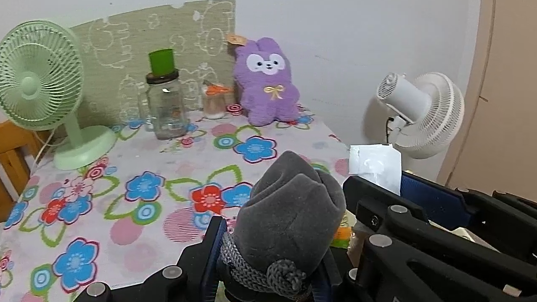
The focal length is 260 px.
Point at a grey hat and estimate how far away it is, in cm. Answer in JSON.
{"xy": [289, 221], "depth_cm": 7.6}
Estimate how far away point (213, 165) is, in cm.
45.4
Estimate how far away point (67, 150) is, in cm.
46.9
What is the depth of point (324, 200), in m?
0.077
